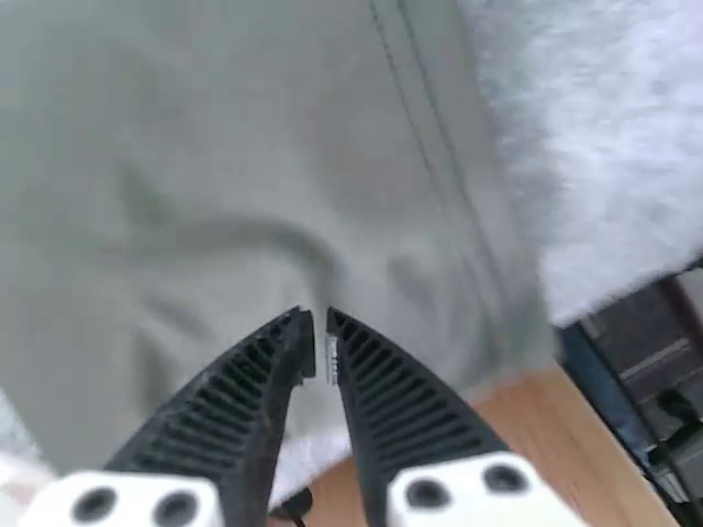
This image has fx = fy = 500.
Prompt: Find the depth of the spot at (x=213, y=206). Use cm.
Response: About 16.0 cm

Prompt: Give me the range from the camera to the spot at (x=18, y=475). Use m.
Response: About 0.202 m

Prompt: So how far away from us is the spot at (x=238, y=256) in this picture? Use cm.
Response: About 16.7 cm

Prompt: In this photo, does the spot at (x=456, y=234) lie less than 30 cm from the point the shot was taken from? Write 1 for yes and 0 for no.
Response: 1

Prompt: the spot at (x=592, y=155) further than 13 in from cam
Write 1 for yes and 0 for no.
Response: 0

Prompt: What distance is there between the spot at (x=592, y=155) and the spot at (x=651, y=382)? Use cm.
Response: About 109.0 cm

